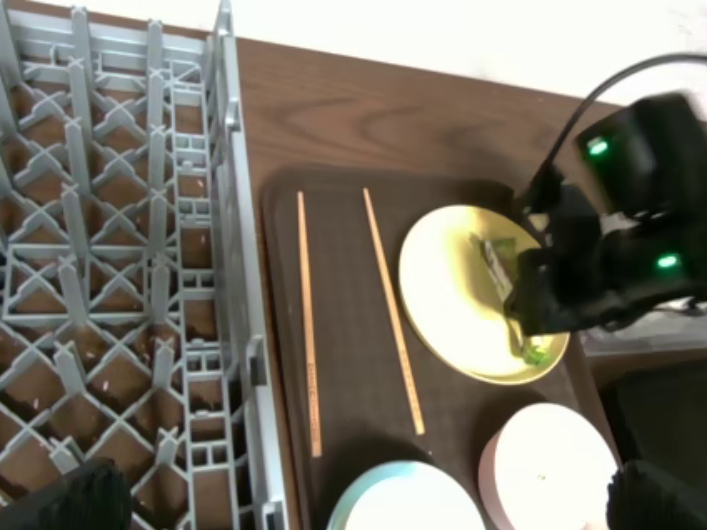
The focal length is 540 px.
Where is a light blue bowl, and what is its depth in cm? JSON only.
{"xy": [467, 524], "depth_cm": 38.8}
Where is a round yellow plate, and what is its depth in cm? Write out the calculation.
Pixel: (452, 305)
Endpoints: (448, 207), (507, 384)
Span in pixels = √((507 − 448)² + (384 − 207)²) = 187 px
Physical span ≈ 18.3 cm
Depth = focal length × physical span / span in pixels = 540 × 18.3 / 187 = 52.8 cm
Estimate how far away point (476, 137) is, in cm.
63.4
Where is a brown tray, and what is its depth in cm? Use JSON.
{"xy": [467, 405], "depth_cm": 47.5}
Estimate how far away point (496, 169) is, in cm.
62.4
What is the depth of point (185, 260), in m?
0.430
